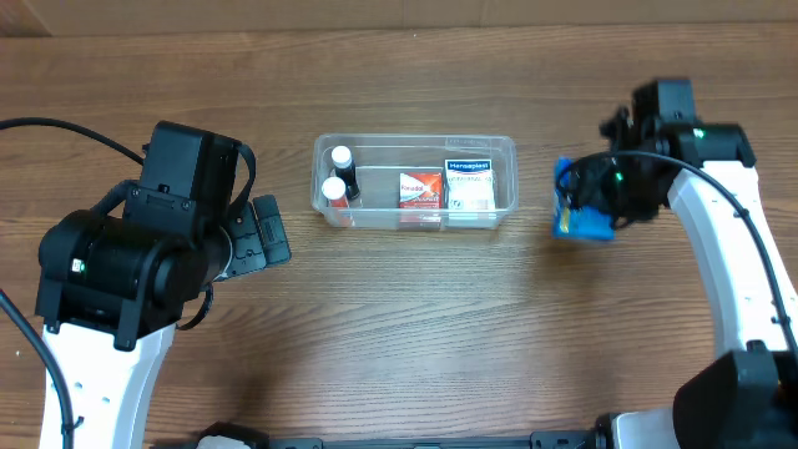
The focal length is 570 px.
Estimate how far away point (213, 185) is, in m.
0.42
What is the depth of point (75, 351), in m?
0.34
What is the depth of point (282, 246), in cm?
54.3
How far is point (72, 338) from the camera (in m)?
0.34
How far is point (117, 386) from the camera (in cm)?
34.2
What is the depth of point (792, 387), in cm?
46.4
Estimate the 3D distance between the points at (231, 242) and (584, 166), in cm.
43.5
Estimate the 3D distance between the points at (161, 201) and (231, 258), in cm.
12.2
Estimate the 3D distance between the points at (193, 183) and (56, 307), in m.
0.12
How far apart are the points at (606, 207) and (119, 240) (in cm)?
55.6
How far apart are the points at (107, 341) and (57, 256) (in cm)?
5.8
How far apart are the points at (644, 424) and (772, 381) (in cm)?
23.3
